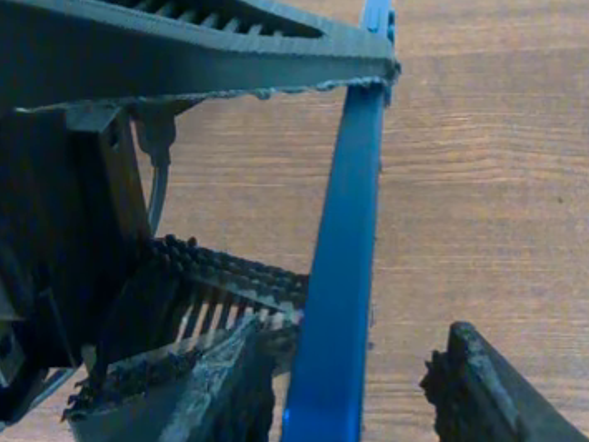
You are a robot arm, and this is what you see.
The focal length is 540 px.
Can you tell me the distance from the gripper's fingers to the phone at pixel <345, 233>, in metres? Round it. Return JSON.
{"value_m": 0.02}
